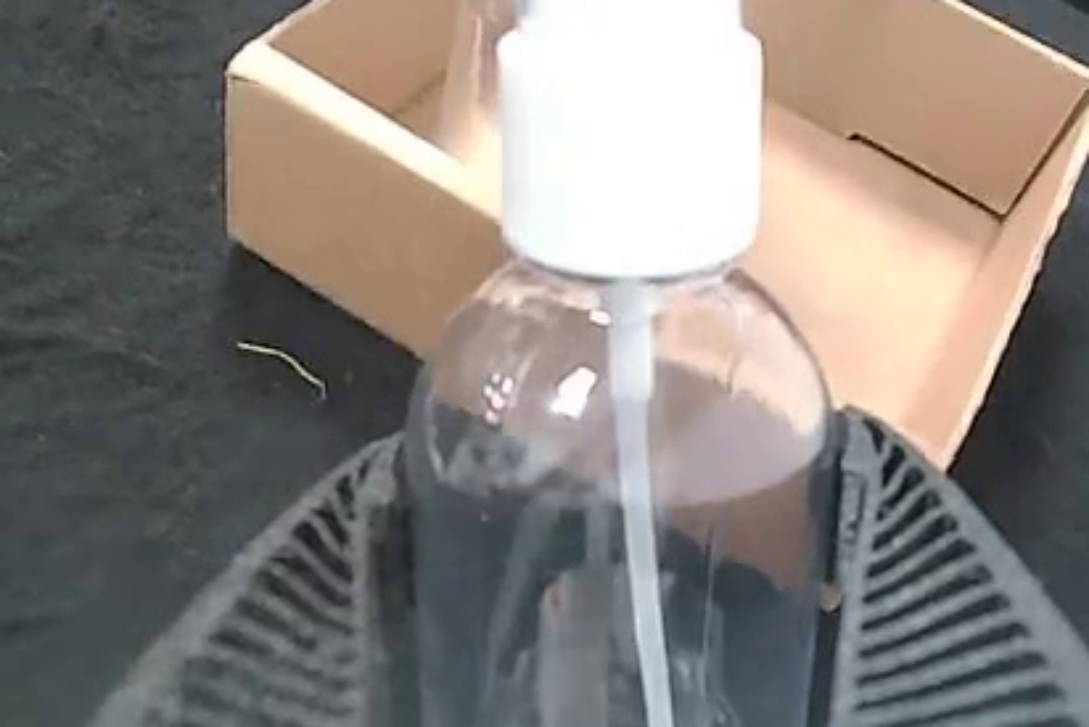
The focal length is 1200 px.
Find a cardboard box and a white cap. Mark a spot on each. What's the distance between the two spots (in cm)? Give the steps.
Cardboard box: pixel (931, 133), depth ≈ 32.4 cm
White cap: pixel (633, 101), depth ≈ 9.6 cm
Gap across the image ≈ 7.9 cm
Depth gap = 32.4 - 9.6 = 22.8 cm
Distance = √(gap across the image² + depth gap²) = √(7.9² + 22.8²) = 24.1 cm
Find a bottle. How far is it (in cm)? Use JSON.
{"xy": [622, 471], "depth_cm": 10.3}
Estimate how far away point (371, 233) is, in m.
0.24
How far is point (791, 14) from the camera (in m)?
0.33
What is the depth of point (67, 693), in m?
0.19
